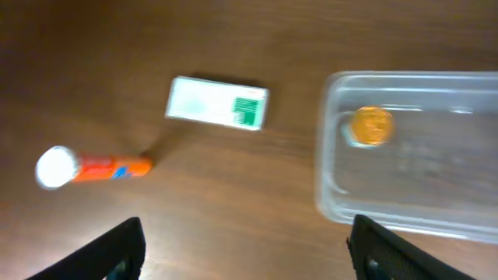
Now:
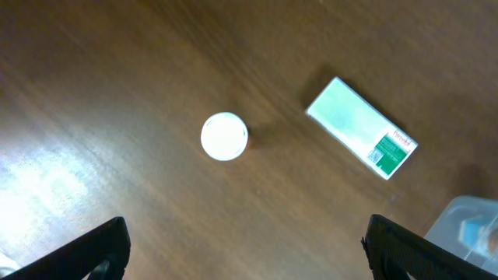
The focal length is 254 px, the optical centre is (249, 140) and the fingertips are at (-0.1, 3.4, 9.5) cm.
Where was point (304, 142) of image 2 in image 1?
[188, 139]
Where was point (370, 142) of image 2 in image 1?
[229, 109]
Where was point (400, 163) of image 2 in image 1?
[259, 111]
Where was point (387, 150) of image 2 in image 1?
[244, 107]
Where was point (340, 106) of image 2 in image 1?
[189, 96]
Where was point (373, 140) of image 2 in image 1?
[229, 107]
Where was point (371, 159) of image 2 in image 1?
[237, 122]
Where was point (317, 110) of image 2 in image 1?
[174, 109]
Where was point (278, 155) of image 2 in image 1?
[174, 160]
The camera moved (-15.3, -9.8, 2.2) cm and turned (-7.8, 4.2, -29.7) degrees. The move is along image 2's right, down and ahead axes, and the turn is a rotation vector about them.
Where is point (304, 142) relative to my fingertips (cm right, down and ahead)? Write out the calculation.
In image 1: (188, 139)
Lens distortion: small
With the camera's turn undone = (188, 139) rotated by (7.8, -4.2, 29.7) degrees = (185, 69)
Parallax in x = 185 - 304 = -119 px
Pixels from centre = 185 - 249 = -64 px
Depth = (focal length · move right - pixels from centre · move ahead) / parallax = (254 · (-15.3) - (-64) · 2.2) / (-119) = (-3886.2 - (-140.8)) / (-119) = -3745.4 / (-119) = 31.5 cm
Right of the camera = (x - centre x) · depth / focal length = (304 - 249) · 31.5 / 254 = 6.8 cm
Down from the camera = (y - centre y) · depth / focal length = (142 - 140) · 31.5 / 254 = 0.2 cm
From the fingertips = (right, down, depth) - fingertips = (6.8, 0.2, 31.5) - (-0.1, 3.4, 9.5) = (6.9, -3.2, 22.0) cm
Between the fingers? no
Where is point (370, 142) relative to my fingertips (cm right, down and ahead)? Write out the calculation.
In image 1: (229, 109)
Lens distortion: small
With the camera's turn undone = (229, 109) rotated by (7.8, -4.2, 29.7) degrees = (238, 63)
Parallax in x = 238 - 370 = -132 px
Pixels from centre = 238 - 249 = -11 px
Depth = (focal length · move right - pixels from centre · move ahead) / parallax = (254 · (-15.3) - (-11) · 2.2) / (-132) = (-3886.2 - (-24.2)) / (-132) = -3862 / (-132) = 29.3 cm
Right of the camera = (x - centre x) · depth / focal length = (370 - 249) · 29.3 / 254 = 14.0 cm
Down from the camera = (y - centre y) · depth / focal length = (142 - 140) · 29.3 / 254 = 0.2 cm
From the fingertips = (right, down, depth) - fingertips = (14.0, 0.2, 29.3) - (-0.1, 3.4, 9.5) = (14.1, -3.2, 19.8) cm
Between the fingers? no
